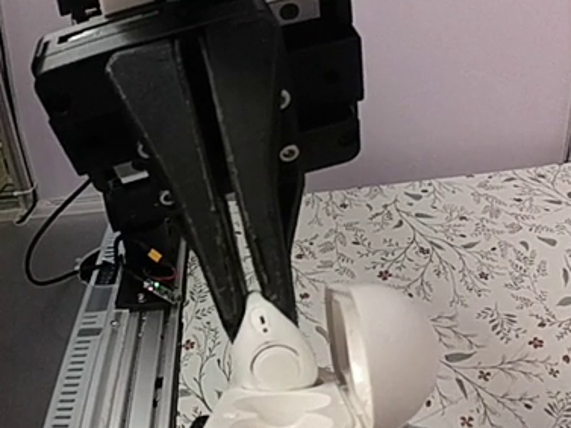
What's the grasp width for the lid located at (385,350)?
18 millimetres.
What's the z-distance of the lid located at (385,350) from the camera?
78 millimetres.
